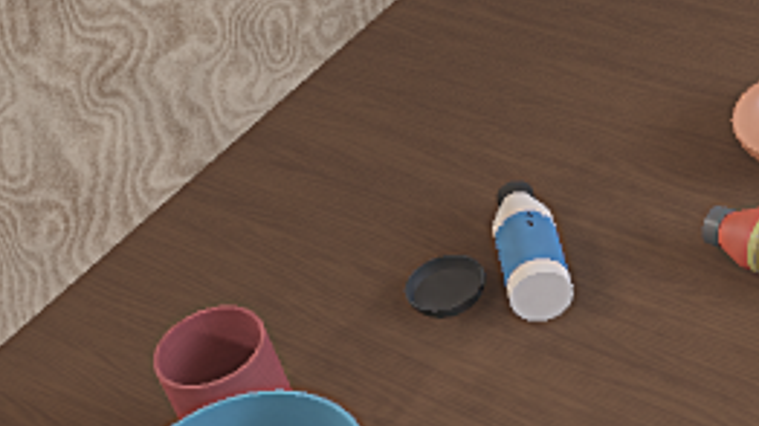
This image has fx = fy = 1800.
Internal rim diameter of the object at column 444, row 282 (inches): 2.4 inches
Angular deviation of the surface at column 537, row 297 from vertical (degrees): 0 deg
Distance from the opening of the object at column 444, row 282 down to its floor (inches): 0.4 inches
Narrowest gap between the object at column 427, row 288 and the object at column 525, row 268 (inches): 0.6 inches
